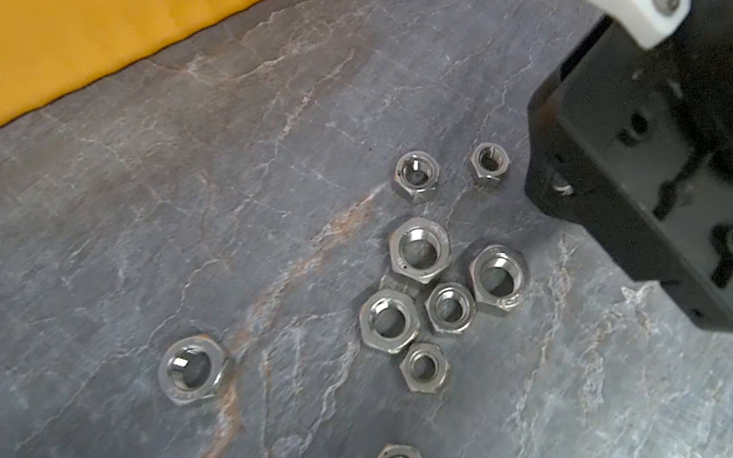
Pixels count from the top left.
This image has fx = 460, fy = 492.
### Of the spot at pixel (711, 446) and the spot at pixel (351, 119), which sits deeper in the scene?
The spot at pixel (351, 119) lies farther out.

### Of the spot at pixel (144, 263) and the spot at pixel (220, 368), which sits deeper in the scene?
The spot at pixel (144, 263) lies farther out.

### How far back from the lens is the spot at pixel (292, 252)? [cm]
About 19.4 centimetres.

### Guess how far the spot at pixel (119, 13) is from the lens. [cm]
It's roughly 20.1 centimetres from the lens.

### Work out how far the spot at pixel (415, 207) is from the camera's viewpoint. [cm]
Close to 19.9 centimetres.

